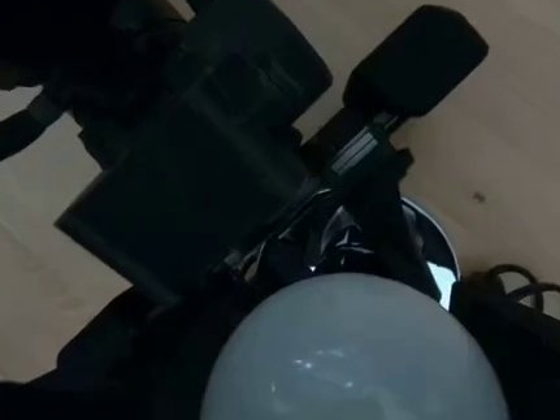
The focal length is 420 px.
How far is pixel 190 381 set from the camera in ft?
0.257

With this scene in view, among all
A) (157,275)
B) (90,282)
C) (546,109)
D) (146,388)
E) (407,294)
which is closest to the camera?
(146,388)

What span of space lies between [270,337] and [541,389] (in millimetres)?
49

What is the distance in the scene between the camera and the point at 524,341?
2.95 inches

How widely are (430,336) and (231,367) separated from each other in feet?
0.126

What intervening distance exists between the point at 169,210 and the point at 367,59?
0.241ft

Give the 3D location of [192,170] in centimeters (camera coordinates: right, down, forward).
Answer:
(-2.0, -0.9, 9.7)

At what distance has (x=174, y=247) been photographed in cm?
10.3

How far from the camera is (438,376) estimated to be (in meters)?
0.074

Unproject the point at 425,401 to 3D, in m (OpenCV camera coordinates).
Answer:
(0.025, 0.033, 0.071)

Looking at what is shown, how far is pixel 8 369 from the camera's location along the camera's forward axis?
11.48 inches

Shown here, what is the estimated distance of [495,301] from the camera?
0.286ft

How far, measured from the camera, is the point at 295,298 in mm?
84

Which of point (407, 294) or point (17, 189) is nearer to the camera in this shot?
point (407, 294)

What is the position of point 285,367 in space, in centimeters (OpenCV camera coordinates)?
(0.1, 2.9, 7.6)

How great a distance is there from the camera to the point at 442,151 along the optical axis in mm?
205

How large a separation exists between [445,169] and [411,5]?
0.264ft

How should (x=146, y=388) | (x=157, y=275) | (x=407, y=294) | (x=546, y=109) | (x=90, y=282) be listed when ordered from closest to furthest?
(x=146, y=388)
(x=407, y=294)
(x=157, y=275)
(x=546, y=109)
(x=90, y=282)

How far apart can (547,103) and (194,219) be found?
178mm

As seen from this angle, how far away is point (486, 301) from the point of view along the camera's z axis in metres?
0.089

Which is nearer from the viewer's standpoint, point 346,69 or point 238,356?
point 238,356

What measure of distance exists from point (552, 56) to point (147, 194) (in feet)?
0.628
